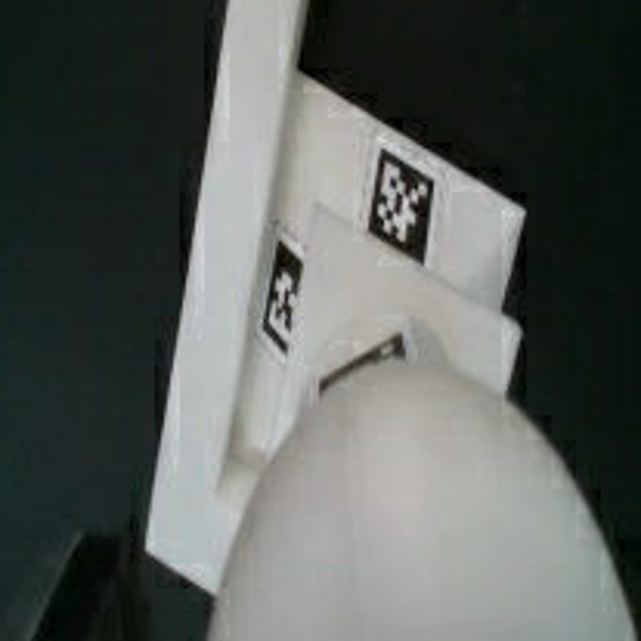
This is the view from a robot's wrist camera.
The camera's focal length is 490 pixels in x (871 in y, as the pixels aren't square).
[request] camera to point [450, 335] distance pls
No need to be exact. Spell it out.
[reply] thirteen centimetres
[request] Guess how far point [181, 345] is from the lens. No need to be exact. Spell it out.
[reply] seventeen centimetres
[request] is point [57, 413] further away than 50 centimetres from cam
[reply] no
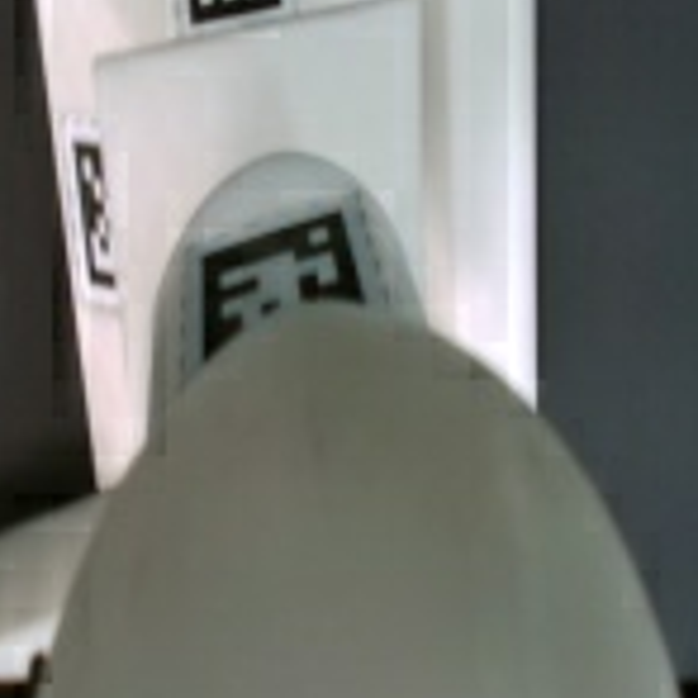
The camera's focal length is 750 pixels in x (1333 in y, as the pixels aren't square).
[request] camera to point [515, 249] distance pls
No need to be exact. Spell it out.
[reply] eighteen centimetres
[request] Guess how far point [477, 197] is from the lens. No need to be exact. Spell it out.
[reply] eighteen centimetres
[request] is point [410, 154] further away than 6 centimetres from cam
[reply] yes
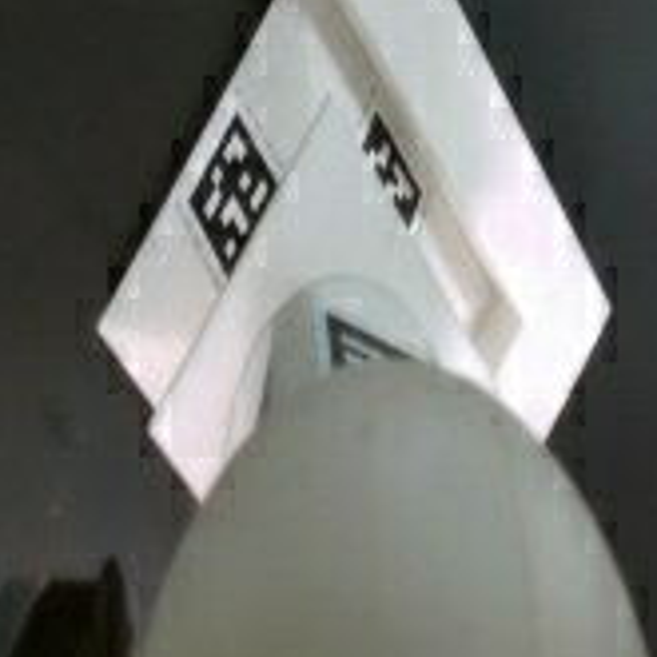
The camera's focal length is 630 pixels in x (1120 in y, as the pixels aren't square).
[request] camera to point [348, 575] distance pls
No need to be exact. Spell it out.
[reply] six centimetres
[request] Guess how far point [651, 224] is from the lens. No need to be exact. Spell it out.
[reply] twenty-one centimetres
[request] is point [428, 149] further away than 37 centimetres from cam
[reply] no
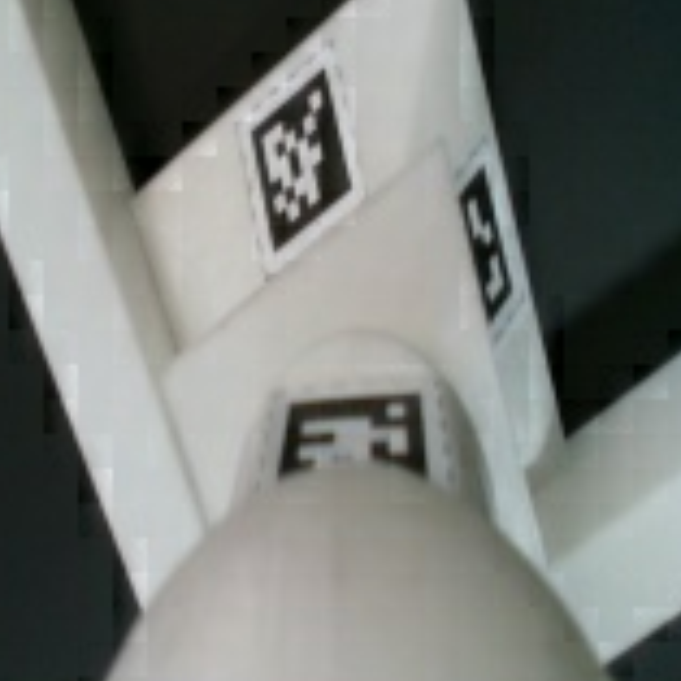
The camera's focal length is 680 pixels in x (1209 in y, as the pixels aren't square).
[request] camera to point [652, 527] distance pls
No need to be exact. Spell it out.
[reply] seventeen centimetres
[request] Guess how far point [323, 153] is from the lens. No need to be exact. Spell it out.
[reply] sixteen centimetres
[request] is point [10, 344] further away than 10 centimetres from cam
[reply] yes
